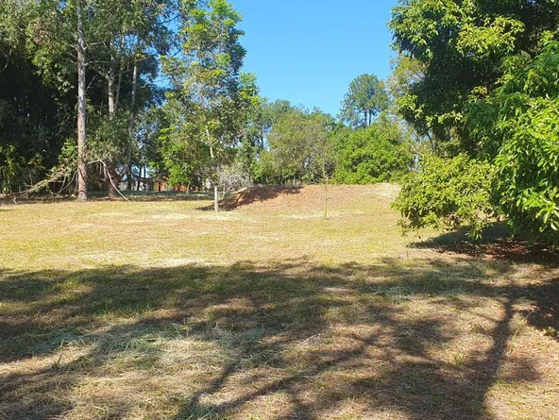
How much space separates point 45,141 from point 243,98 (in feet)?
48.9

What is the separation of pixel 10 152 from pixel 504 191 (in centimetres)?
2772

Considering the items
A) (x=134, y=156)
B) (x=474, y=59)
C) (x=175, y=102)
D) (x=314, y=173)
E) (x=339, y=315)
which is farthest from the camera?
(x=314, y=173)

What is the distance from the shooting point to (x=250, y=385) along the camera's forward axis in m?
3.08

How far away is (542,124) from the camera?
3.21 m

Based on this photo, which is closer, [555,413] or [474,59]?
[555,413]

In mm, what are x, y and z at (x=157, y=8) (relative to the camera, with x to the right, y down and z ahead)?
(-5263, -8704, 22009)

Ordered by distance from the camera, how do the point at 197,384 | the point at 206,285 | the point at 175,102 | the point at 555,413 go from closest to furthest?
the point at 555,413, the point at 197,384, the point at 206,285, the point at 175,102

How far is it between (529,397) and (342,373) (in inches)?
47.5

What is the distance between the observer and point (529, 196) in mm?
3213

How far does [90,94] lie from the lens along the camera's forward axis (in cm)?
2811

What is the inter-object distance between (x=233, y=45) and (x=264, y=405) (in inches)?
654

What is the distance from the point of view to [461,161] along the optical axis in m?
8.10

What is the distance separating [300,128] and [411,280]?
34314mm

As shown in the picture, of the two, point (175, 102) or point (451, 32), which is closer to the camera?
point (451, 32)

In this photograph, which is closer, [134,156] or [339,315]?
[339,315]

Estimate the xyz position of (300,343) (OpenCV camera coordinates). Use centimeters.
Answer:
(18, 110, 386)

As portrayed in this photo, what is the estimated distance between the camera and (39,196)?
1004 inches

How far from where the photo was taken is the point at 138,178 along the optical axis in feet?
111

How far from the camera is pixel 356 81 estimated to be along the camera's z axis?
66.4 metres

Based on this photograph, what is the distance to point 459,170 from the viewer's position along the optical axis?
802cm

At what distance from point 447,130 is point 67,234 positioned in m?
8.90

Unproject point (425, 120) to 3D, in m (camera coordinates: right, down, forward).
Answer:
(3.13, -1.91, 10.21)
